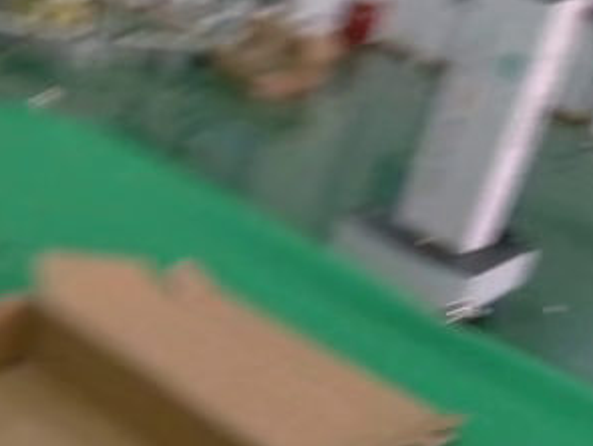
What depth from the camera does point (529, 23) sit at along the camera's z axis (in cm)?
236.4

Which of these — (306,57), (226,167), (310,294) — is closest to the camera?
(310,294)

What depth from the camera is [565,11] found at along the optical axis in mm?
2381

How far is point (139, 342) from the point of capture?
550mm

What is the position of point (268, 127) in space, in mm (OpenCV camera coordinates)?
(-148, -520, 4415)

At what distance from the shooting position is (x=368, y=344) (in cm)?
72.7

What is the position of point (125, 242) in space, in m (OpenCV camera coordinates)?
(-0.168, 0.020, 0.794)

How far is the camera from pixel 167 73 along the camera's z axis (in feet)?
16.197

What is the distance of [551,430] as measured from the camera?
65.4cm

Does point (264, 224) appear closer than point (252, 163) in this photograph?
Yes

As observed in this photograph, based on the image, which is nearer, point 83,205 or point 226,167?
point 83,205

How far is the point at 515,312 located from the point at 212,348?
2.479m

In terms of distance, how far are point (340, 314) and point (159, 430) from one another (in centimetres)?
30.3

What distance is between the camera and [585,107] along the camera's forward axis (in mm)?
5473

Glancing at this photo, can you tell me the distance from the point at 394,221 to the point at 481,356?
6.388 ft

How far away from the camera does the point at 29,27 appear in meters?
4.380

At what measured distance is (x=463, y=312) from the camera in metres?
2.461

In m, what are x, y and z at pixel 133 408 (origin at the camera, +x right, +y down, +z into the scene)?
(-0.104, 0.120, 0.509)

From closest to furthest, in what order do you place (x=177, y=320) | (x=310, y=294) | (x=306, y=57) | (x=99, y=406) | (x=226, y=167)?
(x=99, y=406)
(x=177, y=320)
(x=310, y=294)
(x=226, y=167)
(x=306, y=57)

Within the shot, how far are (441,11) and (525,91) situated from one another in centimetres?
370.4

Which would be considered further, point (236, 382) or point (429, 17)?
point (429, 17)

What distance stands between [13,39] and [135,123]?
1.217 metres

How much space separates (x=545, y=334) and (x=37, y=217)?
2371mm
